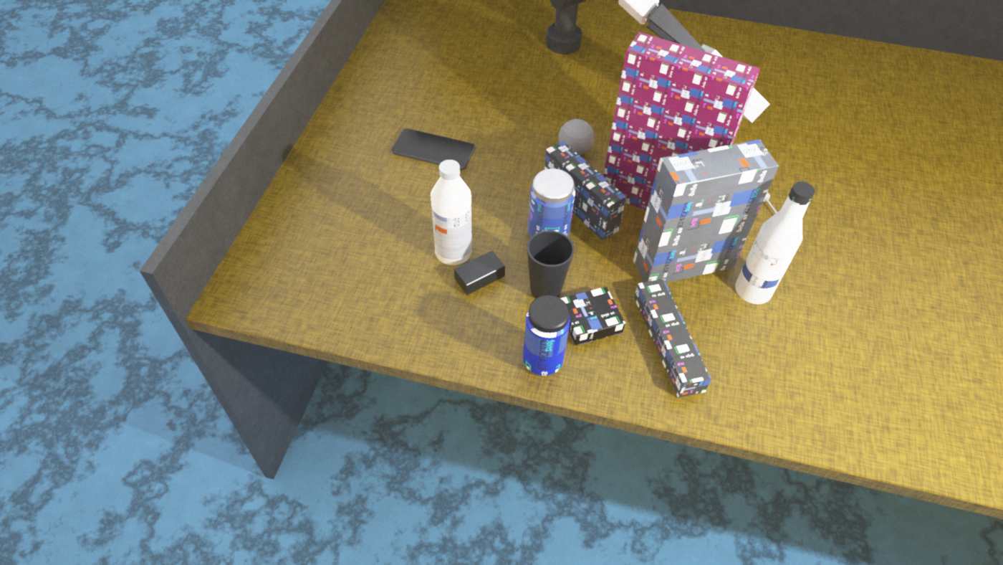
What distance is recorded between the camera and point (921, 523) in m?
1.580

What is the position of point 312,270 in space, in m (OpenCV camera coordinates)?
(-0.311, -0.019, 1.185)

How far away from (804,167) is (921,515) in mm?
845

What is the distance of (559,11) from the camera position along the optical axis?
149.6 centimetres

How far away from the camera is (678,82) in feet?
3.492

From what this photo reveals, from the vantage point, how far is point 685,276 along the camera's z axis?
1.187 metres

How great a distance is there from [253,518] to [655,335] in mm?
991

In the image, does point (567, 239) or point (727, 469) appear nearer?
point (567, 239)

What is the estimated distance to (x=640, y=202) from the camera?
1.273 metres

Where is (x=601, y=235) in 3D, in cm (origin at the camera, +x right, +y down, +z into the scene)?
(17.1, -8.0, 123.2)

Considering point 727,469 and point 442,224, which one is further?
point 727,469

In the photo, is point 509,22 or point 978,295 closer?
point 978,295

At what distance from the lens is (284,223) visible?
4.088 feet

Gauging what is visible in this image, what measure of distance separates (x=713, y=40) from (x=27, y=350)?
5.921 feet

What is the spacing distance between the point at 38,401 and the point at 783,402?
5.417 feet

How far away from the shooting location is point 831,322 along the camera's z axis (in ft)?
3.757

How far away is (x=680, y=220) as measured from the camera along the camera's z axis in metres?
1.060

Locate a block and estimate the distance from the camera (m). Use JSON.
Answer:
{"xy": [479, 272], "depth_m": 1.154}
